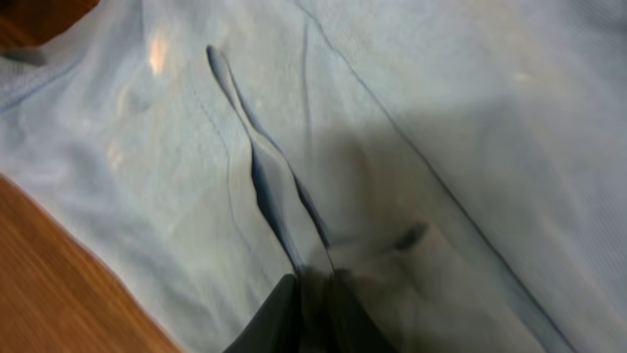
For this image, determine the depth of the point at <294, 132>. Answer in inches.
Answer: 4.1
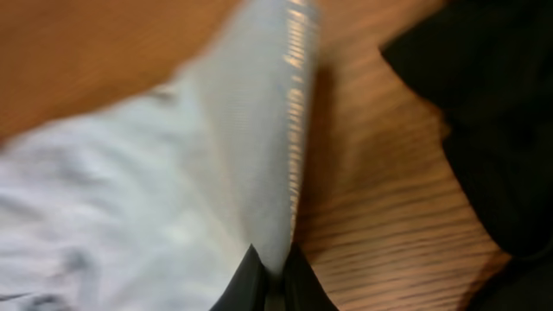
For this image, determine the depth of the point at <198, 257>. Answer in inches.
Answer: 8.5
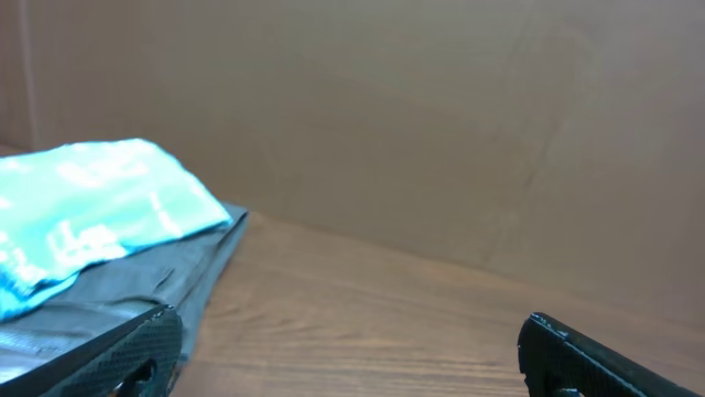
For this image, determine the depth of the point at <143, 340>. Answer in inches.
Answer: 3.1
